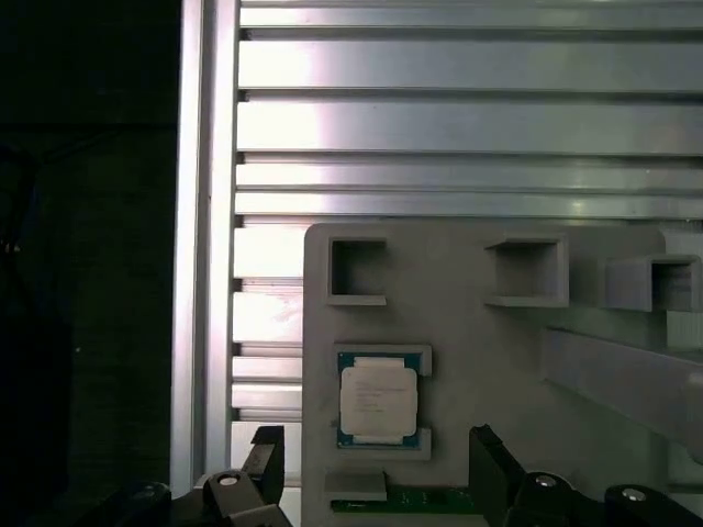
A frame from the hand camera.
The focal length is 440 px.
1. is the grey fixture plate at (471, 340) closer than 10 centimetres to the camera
No
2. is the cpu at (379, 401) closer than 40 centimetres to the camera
Yes
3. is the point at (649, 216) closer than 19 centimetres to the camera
No
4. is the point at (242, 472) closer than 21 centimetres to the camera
Yes
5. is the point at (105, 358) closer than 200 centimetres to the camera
Yes
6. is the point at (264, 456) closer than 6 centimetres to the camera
No
